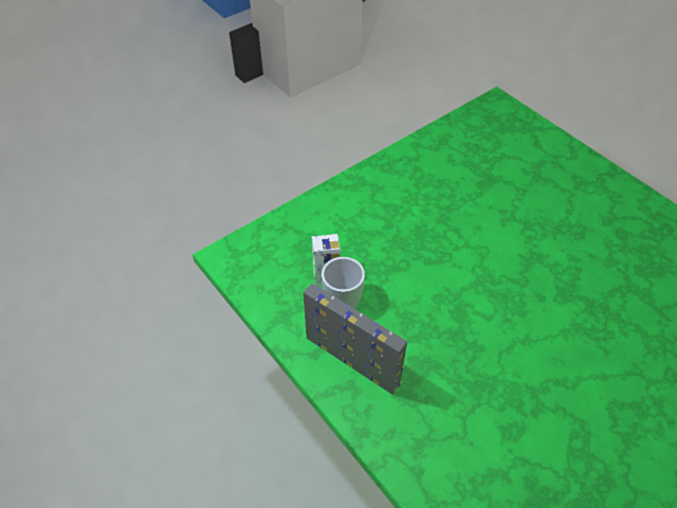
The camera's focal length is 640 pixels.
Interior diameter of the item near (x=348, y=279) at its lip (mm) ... 70
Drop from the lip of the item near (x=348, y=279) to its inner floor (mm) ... 97
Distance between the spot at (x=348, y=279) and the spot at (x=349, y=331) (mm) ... 183
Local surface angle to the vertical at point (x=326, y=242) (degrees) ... 90
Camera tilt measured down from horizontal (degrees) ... 51
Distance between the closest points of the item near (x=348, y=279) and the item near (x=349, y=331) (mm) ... 39
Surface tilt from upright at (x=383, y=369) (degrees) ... 0
